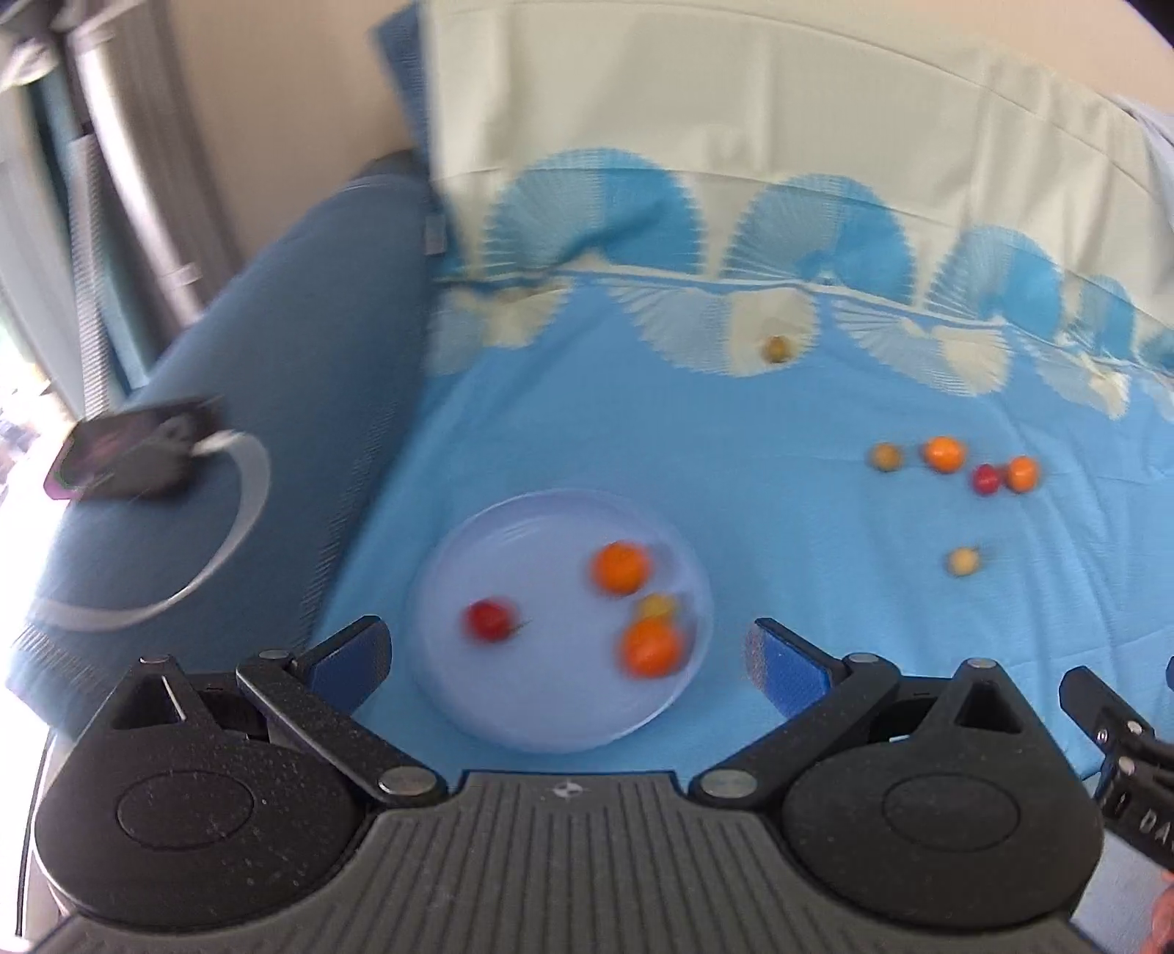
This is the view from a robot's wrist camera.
camera to the red fruit distance pls
Answer:
around 34.1cm
Which is farther out, the phone or the backrest?
Answer:
the backrest
For my lab report, what is the width of the pale blue plate?
Answer:
around 19.5cm
what is distance of the pale blue plate to the camera
Answer:
around 32.1cm
